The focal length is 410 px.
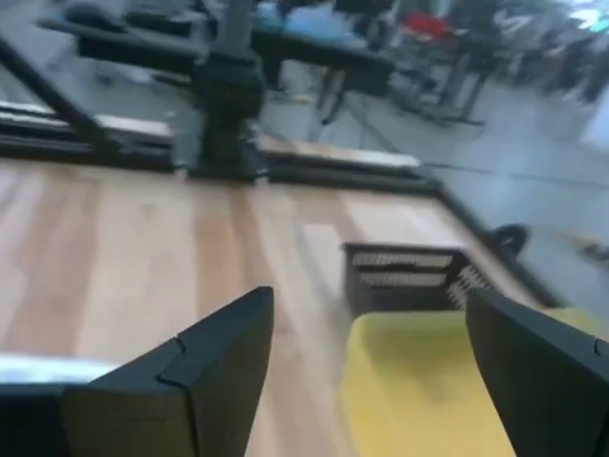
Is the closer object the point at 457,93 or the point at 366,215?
the point at 366,215

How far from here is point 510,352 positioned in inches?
3.22

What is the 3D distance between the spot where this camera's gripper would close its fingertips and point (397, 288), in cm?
34.9

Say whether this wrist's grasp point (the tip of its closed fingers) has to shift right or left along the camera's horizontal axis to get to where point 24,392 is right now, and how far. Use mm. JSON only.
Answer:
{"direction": "left", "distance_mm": 42}

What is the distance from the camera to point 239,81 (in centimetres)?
51.5

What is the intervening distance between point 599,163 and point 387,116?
2.00 metres

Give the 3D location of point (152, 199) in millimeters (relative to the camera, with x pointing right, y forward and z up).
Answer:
(-177, 499, 34)

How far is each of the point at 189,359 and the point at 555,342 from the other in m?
0.06

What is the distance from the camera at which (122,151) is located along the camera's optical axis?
21.54 inches

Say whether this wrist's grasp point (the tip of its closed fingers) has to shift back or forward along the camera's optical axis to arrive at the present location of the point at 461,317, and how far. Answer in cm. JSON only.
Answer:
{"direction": "forward", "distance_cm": 22.1}

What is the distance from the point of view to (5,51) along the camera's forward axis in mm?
461

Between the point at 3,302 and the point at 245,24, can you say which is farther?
the point at 245,24

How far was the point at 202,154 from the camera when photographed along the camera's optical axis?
0.57 metres

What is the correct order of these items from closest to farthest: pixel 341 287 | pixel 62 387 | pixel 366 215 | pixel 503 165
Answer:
pixel 62 387 → pixel 341 287 → pixel 366 215 → pixel 503 165

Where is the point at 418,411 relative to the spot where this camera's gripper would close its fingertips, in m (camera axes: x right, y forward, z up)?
(0.073, 0.214, -0.127)

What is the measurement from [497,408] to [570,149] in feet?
14.97

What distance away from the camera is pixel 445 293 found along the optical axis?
0.45 metres

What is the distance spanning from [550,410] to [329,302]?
0.34 m

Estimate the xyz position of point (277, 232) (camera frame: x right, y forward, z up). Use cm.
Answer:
(-3.2, 49.9, -0.5)

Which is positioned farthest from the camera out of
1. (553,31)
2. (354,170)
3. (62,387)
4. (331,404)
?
(553,31)

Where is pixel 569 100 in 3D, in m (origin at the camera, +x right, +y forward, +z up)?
(2.672, 3.960, 1.289)

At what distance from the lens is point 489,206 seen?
113.60 inches

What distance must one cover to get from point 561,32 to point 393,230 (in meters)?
4.55

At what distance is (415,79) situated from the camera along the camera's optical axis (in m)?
4.26

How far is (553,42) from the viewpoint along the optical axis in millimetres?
3931

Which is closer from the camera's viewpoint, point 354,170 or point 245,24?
point 245,24

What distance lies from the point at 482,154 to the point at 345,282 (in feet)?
12.19
